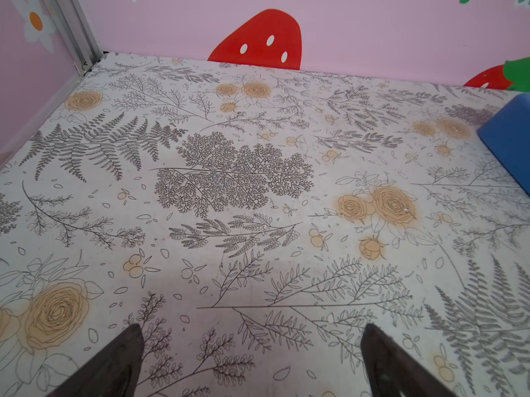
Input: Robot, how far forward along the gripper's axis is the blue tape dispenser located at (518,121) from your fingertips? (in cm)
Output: 18.2 cm.
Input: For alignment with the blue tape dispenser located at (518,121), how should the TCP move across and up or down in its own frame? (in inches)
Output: 10.8 in to the right and 2.2 in up.
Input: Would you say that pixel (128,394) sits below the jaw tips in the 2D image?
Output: Yes.
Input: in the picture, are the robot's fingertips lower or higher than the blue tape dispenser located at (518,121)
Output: Lower.
